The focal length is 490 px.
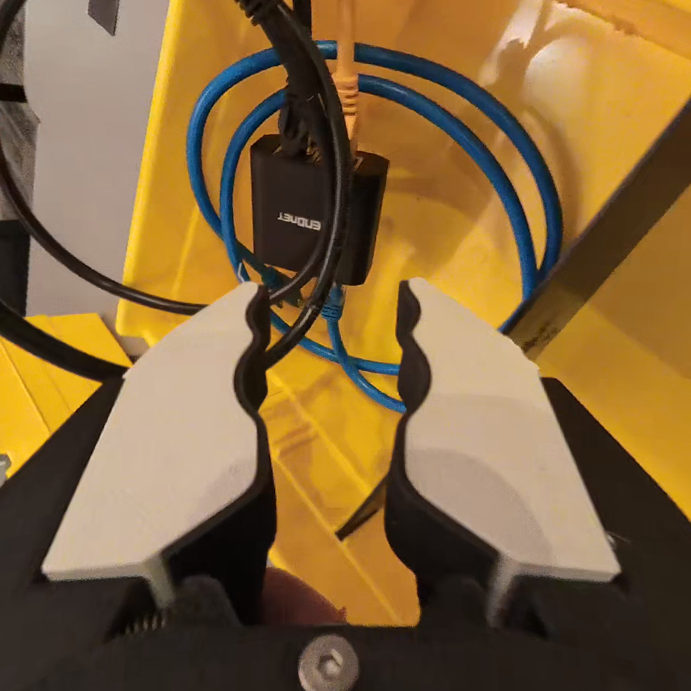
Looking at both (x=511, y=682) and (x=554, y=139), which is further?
(x=554, y=139)

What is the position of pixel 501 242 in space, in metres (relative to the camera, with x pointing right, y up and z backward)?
(0.065, 0.044, -0.206)

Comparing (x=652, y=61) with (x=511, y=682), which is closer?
(x=511, y=682)

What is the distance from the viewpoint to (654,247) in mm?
170

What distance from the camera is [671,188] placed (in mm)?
142

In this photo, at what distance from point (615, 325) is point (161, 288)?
0.200 m

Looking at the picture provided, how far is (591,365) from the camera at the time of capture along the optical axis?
19.4 centimetres

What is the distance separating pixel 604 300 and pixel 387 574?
13.5 cm

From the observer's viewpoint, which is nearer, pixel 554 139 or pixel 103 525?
pixel 103 525

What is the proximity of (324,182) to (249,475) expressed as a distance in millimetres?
136

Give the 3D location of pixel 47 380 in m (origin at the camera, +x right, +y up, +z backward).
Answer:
(-0.267, -0.030, -0.434)

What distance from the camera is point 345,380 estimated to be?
0.865 feet

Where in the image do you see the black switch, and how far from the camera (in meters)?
(304, 216), 0.195 meters

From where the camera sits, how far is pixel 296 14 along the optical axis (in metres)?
0.149

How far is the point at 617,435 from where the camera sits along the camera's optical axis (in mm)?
194

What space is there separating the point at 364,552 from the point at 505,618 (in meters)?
0.144

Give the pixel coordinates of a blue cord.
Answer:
(549, 195)

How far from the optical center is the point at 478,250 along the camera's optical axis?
8.41 inches

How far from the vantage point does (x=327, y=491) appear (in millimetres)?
215
